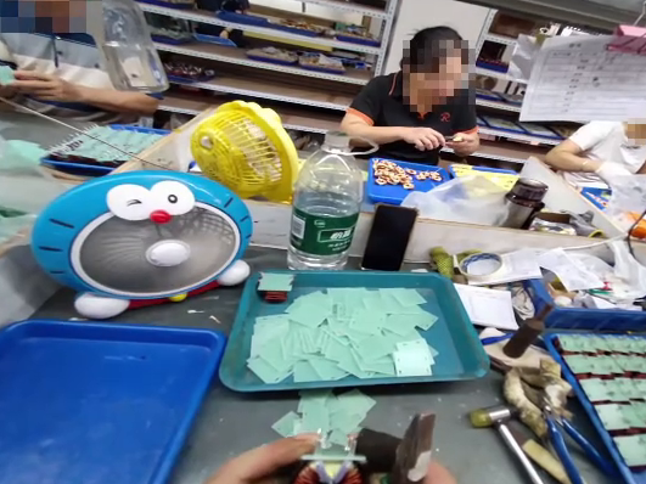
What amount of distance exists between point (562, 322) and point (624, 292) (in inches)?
6.09

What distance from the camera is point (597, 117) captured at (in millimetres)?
341

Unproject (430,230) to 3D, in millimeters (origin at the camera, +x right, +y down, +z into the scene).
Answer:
(200, -29, 687)

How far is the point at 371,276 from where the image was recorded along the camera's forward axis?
653 millimetres

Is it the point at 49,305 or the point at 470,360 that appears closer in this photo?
the point at 470,360

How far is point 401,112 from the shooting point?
4.077 feet

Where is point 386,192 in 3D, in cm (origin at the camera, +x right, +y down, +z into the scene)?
(17.4, -17.6, 100.8)

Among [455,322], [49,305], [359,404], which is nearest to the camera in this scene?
[359,404]

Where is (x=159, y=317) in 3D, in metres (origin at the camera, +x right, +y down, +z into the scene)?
(-0.221, 0.141, 0.596)

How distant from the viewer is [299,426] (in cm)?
44.5

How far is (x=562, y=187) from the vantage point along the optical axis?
95.2 cm

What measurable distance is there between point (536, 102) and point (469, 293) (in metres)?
0.426

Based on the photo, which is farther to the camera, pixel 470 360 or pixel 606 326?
pixel 606 326

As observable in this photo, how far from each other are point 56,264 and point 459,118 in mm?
1276

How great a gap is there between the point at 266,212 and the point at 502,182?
0.817 m

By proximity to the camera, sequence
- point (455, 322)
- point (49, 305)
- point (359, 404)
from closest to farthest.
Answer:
1. point (359, 404)
2. point (455, 322)
3. point (49, 305)

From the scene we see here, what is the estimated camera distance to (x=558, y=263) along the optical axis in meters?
0.662

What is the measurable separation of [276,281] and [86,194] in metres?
0.273

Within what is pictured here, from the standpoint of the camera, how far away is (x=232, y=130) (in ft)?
2.479

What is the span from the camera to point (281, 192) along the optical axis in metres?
0.816

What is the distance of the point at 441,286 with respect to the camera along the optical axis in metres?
0.648

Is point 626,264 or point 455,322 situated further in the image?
point 626,264

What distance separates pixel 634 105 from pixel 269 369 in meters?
0.571
